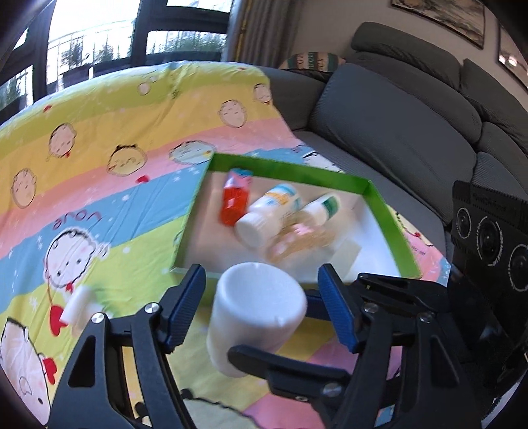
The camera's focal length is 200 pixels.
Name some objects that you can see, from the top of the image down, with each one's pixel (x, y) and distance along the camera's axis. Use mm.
striped pillow: [323, 61], 748 mm
red bottle: [236, 193], 264 mm
clear plastic bag: [296, 237], 246 mm

